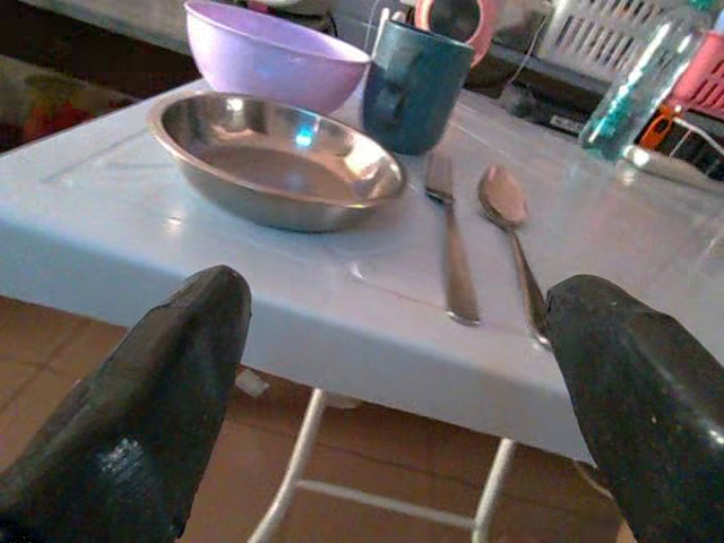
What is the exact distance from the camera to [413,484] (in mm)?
874

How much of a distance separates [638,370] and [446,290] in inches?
6.03

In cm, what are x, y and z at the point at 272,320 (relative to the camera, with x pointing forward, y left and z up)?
(17.5, 3.4, -2.1)

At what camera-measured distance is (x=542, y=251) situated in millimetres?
299

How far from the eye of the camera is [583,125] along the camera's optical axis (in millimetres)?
734

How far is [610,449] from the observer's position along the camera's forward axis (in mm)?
76

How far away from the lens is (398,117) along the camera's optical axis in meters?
0.353

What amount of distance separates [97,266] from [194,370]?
124mm

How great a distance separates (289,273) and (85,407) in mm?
138

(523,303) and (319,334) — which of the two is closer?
(319,334)

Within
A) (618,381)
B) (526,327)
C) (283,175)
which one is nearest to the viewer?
(618,381)

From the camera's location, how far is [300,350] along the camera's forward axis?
178 millimetres

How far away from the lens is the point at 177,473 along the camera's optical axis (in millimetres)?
66

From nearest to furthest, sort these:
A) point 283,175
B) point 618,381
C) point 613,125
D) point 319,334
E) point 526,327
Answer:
point 618,381 < point 319,334 < point 526,327 < point 283,175 < point 613,125

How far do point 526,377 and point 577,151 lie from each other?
552 mm

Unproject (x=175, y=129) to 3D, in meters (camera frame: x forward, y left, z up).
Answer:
(0.251, 0.102, 0.074)

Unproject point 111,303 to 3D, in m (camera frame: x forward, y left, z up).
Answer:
(0.175, 0.096, -0.015)

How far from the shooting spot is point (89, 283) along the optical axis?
0.566ft

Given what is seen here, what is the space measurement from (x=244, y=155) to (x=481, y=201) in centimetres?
16.7

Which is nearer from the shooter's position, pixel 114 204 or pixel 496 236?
pixel 114 204

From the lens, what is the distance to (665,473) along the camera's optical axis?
6.2cm
